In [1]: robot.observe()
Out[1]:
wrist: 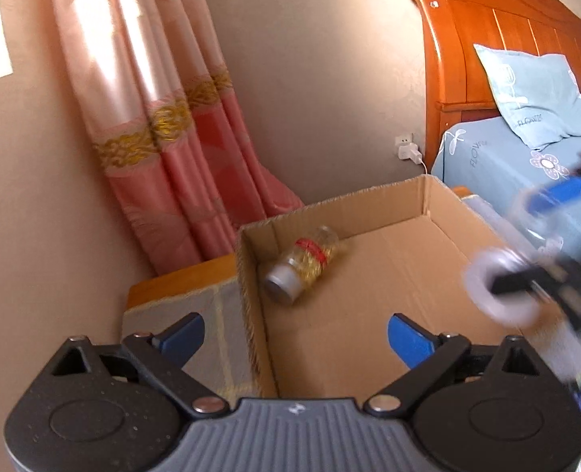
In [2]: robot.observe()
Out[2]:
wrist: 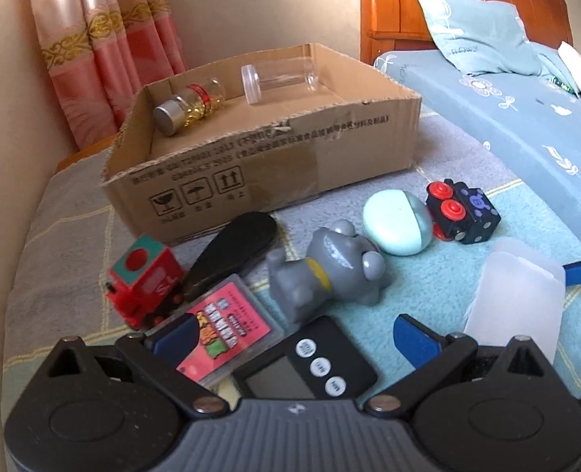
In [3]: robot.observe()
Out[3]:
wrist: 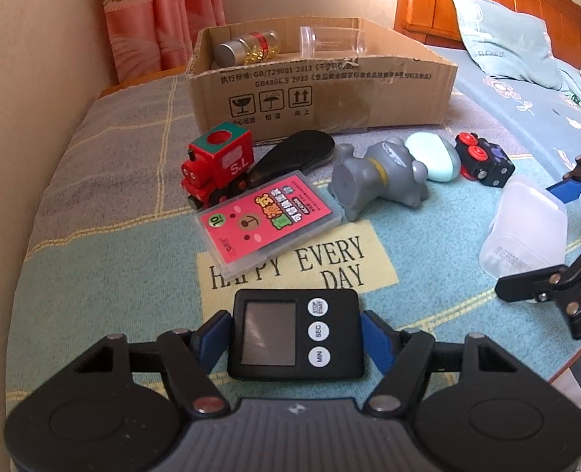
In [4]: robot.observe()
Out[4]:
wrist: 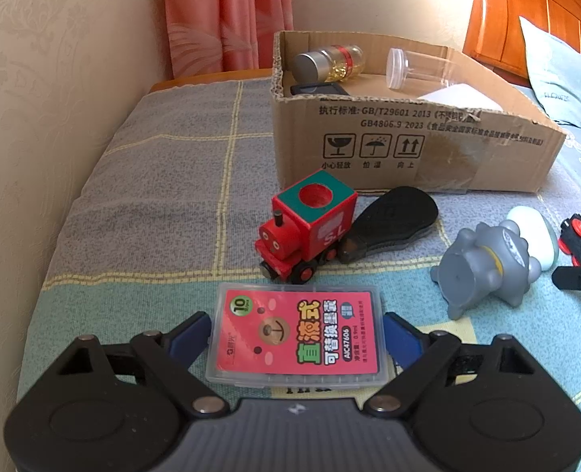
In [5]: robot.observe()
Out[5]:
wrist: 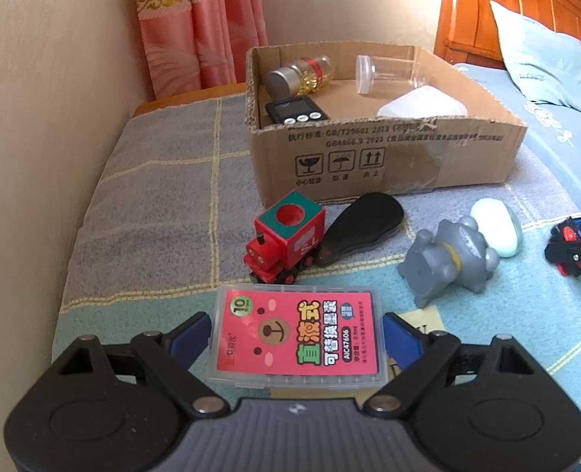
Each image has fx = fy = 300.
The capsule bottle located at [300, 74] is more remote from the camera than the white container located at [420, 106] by seven centimetres.
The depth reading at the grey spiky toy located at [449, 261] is seventeen centimetres.
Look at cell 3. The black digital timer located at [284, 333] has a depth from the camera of fifteen centimetres.
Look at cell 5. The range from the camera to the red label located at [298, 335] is fourteen centimetres.
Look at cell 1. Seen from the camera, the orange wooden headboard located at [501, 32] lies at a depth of seventy-three centimetres.
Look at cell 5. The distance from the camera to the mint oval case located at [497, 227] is twenty centimetres.
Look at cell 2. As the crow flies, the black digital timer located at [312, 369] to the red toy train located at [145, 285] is eleven centimetres.
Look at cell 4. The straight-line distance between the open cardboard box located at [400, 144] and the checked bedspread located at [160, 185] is eighteen centimetres.
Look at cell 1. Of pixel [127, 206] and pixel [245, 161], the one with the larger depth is pixel [245, 161].
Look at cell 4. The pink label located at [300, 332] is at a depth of fourteen centimetres.
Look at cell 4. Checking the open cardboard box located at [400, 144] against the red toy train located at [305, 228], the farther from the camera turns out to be the open cardboard box.
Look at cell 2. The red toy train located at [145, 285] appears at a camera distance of sixteen centimetres.
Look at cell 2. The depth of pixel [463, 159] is twenty-eight centimetres.
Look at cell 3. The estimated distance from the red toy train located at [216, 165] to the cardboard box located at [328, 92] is twelve centimetres.
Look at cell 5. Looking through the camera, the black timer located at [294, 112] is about twenty-nine centimetres away.
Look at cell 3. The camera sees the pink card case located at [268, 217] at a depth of twenty centimetres.
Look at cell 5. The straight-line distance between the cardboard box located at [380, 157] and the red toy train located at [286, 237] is ten centimetres.
